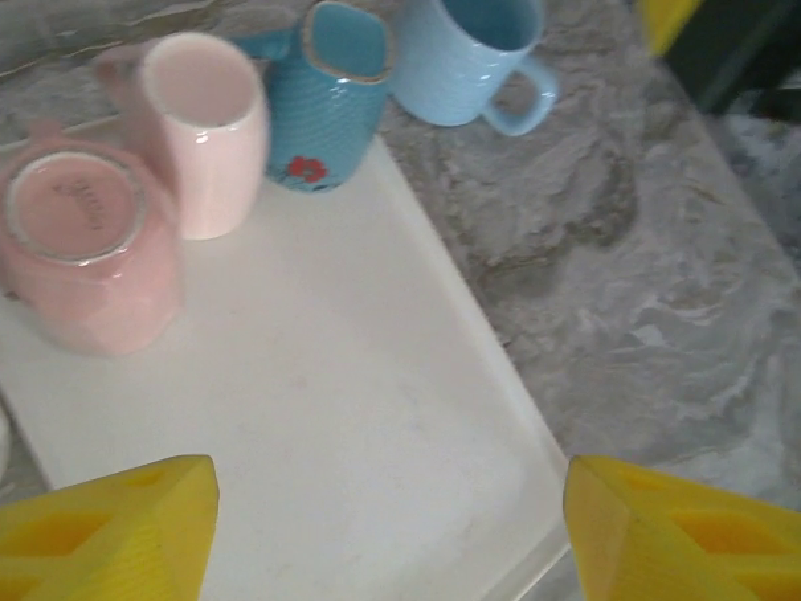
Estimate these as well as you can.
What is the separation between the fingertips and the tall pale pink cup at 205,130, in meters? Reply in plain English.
The Euclidean distance from the gripper fingertips to the tall pale pink cup at 205,130 is 0.194 m.
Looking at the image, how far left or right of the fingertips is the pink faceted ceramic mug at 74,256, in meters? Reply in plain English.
Lining my fingers up with the pink faceted ceramic mug at 74,256 takes a sideways move of 0.117 m left.
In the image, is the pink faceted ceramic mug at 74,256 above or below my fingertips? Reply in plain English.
The pink faceted ceramic mug at 74,256 appears above the fingertips in the image.
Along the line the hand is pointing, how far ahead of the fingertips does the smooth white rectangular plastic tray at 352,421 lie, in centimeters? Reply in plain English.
The approach depth from the fingertips to the smooth white rectangular plastic tray at 352,421 is about 19.0 cm.
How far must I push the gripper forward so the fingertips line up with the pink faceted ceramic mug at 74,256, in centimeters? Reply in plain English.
In the pointing direction, the distance still to close between the jaws and the pink faceted ceramic mug at 74,256 is 10.7 cm.
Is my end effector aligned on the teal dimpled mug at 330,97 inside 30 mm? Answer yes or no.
no
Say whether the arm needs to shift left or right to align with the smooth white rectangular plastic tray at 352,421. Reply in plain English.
Aligning the TCP with the smooth white rectangular plastic tray at 352,421 requires a shift to the left.
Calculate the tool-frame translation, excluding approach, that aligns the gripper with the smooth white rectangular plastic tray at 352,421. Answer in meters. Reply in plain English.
In the end effector's frame, pointing the fingers straight at the smooth white rectangular plastic tray at 352,421 calls for a shift of 0.023 m left and 0.144 m down.
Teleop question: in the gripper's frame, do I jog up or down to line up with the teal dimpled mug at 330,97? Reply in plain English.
To aim directly at the teal dimpled mug at 330,97, the end effector must shift, in its own frame, up.
